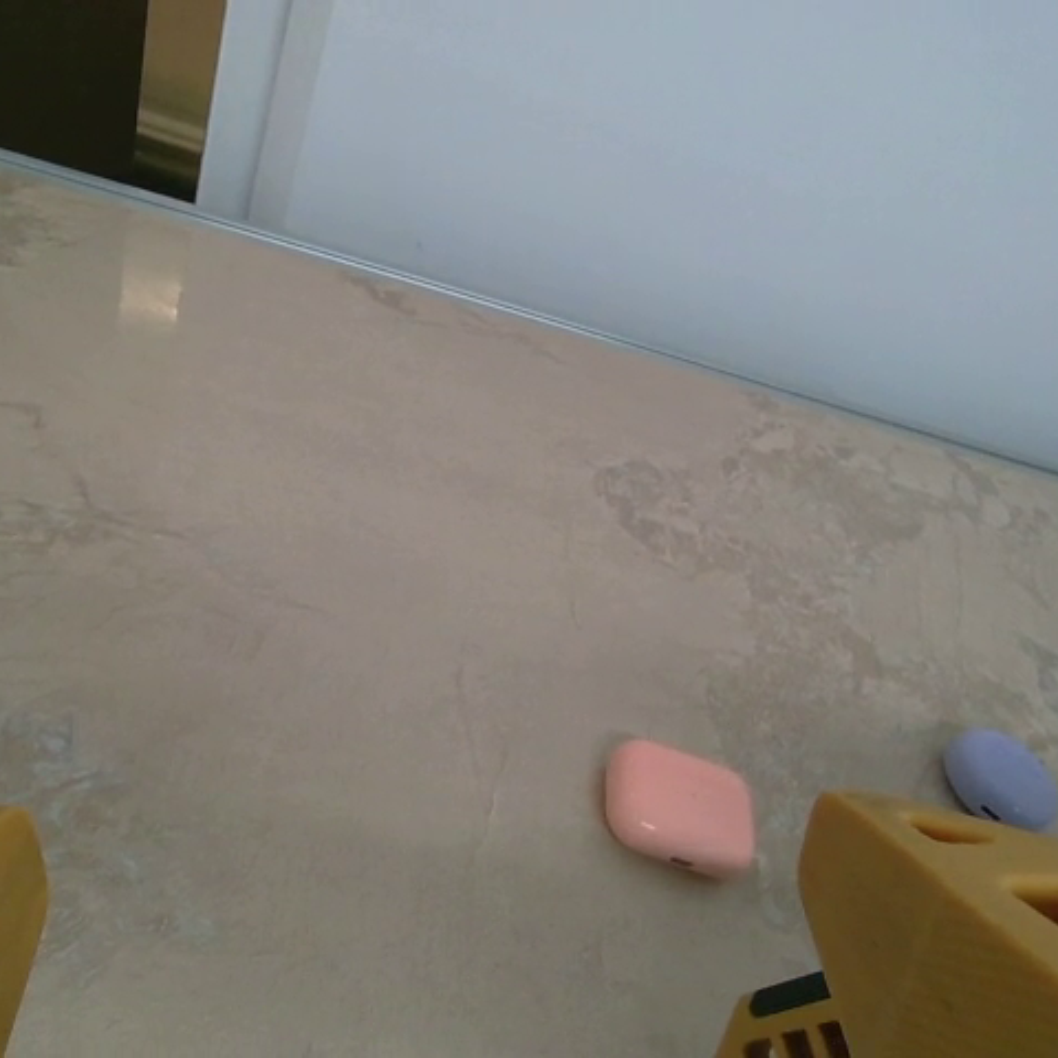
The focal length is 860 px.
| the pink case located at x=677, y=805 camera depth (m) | 0.324 |
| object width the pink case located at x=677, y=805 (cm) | 5.9 |
